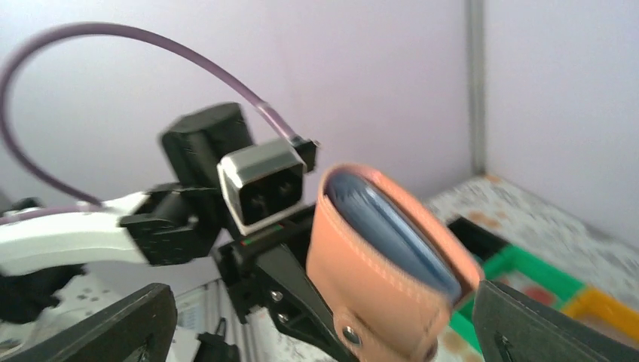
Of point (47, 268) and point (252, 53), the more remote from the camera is point (252, 53).
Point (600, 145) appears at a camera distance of 580 millimetres.
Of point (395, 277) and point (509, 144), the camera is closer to point (395, 277).
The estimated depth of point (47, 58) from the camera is 513 millimetres.
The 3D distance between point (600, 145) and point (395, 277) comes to 681 millimetres.
